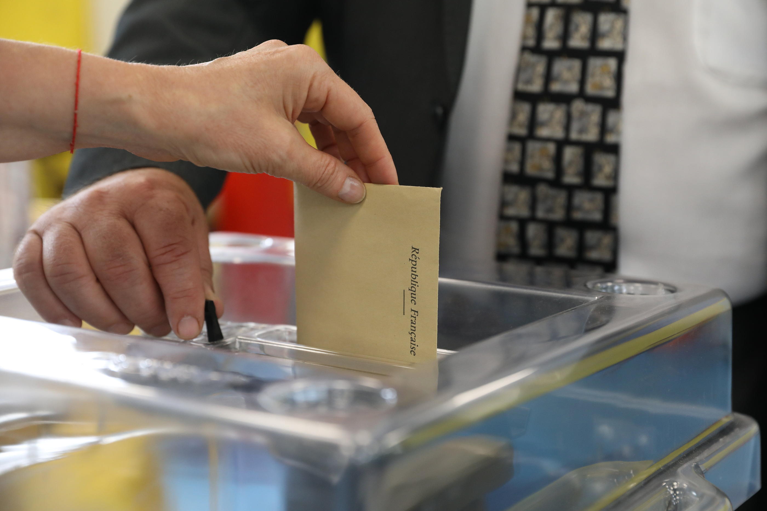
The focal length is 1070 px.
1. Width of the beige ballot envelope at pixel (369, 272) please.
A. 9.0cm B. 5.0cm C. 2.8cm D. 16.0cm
A. 9.0cm
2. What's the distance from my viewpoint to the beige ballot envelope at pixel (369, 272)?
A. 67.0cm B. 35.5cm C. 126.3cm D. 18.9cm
A. 67.0cm
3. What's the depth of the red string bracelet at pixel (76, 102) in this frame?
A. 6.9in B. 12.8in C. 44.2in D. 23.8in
D. 23.8in
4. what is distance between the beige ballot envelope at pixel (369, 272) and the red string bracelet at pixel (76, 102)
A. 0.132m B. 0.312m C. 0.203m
C. 0.203m
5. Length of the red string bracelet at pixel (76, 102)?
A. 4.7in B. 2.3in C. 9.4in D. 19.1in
B. 2.3in
